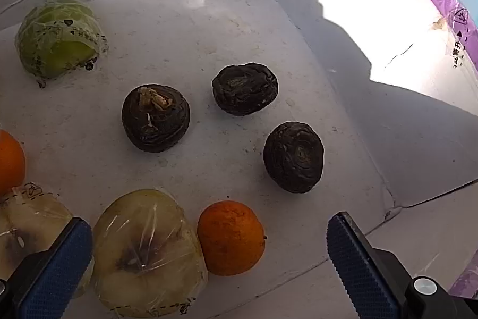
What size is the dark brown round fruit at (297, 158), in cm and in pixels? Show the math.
True span ≈ 3.9 cm
Edge pixels: (271, 132), (319, 180)
Span in pixels = √((319 - 271)² + (180 - 132)²) = 68 px
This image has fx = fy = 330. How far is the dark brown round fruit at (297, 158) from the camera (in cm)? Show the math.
Distance from the camera = focal length · true span / span in pixels = 330 · 3.9 / 68 = 18.9 cm
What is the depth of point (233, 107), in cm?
19.5
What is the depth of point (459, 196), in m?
0.14
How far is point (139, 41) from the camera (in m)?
0.22
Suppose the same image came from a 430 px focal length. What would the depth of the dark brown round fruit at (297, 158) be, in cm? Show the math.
Distance from the camera = focal length · true span / span in pixels = 430 · 3.9 / 68 = 24.7 cm
